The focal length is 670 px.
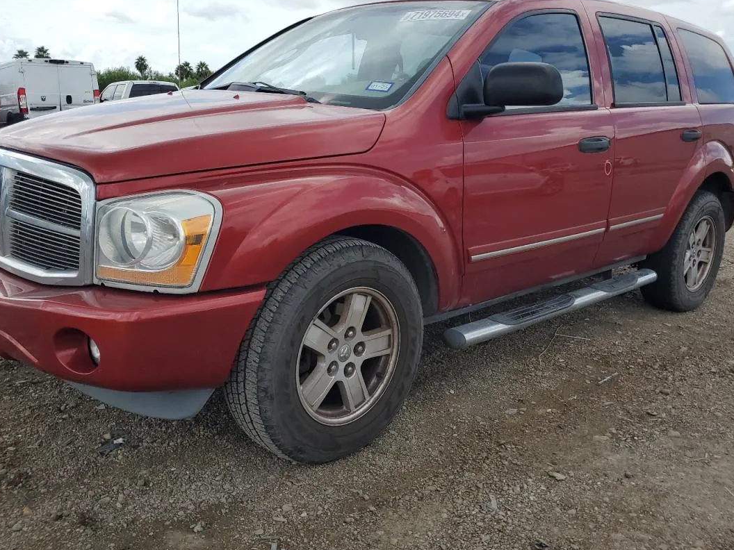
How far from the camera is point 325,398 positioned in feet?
8.54

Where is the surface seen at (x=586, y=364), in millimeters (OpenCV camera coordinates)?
(1169, 480, 3593)

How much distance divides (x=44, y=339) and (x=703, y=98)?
4078 mm

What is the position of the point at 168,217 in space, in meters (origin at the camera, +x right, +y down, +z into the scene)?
(-0.59, -0.17, 1.99)

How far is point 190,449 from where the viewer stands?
8.53ft

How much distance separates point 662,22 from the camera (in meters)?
4.13

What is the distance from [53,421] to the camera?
275cm

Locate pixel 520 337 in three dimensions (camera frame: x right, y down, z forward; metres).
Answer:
(0.90, 0.37, 3.94)

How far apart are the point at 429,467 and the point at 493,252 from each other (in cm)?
98

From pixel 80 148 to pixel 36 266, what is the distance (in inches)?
17.4

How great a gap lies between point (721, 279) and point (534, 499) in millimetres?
3865

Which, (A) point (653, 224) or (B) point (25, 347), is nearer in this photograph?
(B) point (25, 347)

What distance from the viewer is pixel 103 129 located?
223cm

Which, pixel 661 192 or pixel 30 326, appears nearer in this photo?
pixel 30 326

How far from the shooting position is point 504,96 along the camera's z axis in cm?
263

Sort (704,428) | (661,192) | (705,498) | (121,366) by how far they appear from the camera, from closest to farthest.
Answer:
(121,366)
(705,498)
(704,428)
(661,192)

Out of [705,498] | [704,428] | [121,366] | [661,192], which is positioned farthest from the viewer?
[661,192]

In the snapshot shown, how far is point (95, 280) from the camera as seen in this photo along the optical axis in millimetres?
2046

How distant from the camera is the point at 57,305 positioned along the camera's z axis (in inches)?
79.0

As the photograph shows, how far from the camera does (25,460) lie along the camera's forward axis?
2.47 m

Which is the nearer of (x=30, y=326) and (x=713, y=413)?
(x=30, y=326)

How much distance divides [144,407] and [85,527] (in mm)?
418

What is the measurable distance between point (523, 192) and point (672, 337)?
1.73 metres
